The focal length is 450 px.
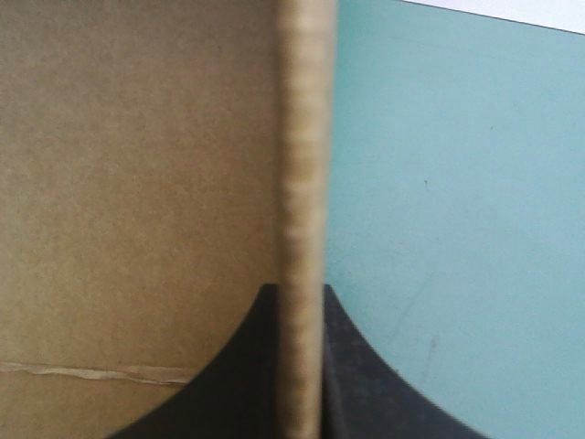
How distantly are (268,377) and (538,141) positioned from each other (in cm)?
44.1

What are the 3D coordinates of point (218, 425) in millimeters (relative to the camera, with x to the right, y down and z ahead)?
(-10, 31, 61)

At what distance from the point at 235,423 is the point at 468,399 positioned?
350 millimetres

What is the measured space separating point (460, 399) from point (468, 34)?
37.2 centimetres

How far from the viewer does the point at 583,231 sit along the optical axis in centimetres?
39.7

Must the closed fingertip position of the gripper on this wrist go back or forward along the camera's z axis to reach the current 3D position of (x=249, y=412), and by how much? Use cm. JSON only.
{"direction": "back", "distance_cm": 5.7}

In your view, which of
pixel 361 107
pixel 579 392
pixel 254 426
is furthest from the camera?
pixel 361 107

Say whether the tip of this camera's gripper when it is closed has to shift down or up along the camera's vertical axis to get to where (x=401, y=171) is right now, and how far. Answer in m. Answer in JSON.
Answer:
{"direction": "up", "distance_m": 0.058}

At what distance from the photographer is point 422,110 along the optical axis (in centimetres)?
46.8

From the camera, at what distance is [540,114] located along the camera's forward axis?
448mm

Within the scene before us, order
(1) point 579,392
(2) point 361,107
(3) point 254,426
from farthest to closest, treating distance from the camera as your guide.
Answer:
(2) point 361,107
(1) point 579,392
(3) point 254,426

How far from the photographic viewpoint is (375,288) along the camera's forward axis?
15.71 inches

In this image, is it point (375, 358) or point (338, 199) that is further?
point (338, 199)

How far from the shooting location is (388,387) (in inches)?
2.92

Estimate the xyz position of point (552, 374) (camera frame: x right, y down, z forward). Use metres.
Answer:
(0.203, 0.137, 0.355)

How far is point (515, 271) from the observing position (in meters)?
0.390

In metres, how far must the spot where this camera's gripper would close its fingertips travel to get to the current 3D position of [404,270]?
0.299

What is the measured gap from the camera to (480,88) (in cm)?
46.9

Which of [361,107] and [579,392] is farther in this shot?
[361,107]

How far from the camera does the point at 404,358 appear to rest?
0.372 meters

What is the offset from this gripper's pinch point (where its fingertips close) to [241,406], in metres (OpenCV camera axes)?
(-0.009, -0.002, -0.055)

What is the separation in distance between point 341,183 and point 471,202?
12.1 centimetres

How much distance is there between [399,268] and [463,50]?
0.255 m

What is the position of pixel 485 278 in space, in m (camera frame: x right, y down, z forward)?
(0.167, 0.069, 0.391)

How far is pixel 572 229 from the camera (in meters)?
0.399

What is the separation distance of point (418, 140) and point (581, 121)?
0.155m
